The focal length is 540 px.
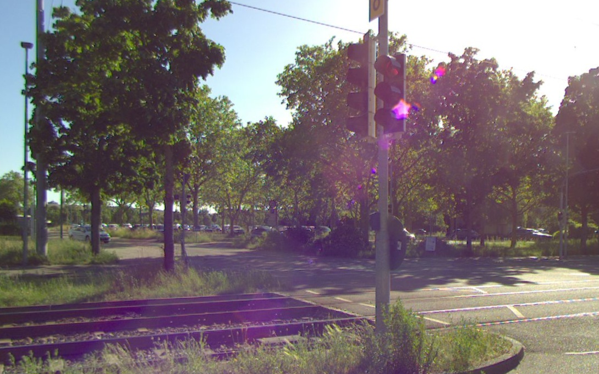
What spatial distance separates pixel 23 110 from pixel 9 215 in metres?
54.0

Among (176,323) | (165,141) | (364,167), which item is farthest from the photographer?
(364,167)

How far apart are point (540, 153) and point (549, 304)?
1363 inches

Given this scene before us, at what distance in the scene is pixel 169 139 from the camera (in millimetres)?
13583

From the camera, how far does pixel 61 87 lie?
1274 cm

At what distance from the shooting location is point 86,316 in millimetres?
9907

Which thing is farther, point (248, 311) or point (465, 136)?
point (465, 136)

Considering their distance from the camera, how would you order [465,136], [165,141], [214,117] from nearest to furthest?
[165,141], [465,136], [214,117]

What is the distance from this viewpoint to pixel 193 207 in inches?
2218

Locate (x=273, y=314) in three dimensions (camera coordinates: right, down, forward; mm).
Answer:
(-488, 2335, 10231)

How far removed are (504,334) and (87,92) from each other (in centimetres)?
1042

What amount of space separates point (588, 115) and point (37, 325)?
4161 cm

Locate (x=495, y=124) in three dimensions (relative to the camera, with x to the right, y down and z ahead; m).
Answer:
(12.89, -3.98, 35.39)

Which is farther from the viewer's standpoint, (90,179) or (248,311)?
(90,179)

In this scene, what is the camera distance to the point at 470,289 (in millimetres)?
12931

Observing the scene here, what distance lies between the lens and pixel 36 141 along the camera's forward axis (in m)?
23.8

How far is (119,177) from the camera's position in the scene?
28517 millimetres

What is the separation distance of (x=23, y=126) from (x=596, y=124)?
36815 mm

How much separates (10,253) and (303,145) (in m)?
17.2

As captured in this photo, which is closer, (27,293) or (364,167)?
(27,293)

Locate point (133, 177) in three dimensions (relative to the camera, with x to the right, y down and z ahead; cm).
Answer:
(-821, -39, 2760)

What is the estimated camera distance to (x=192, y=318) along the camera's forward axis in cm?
959

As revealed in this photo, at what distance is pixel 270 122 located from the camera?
115 feet
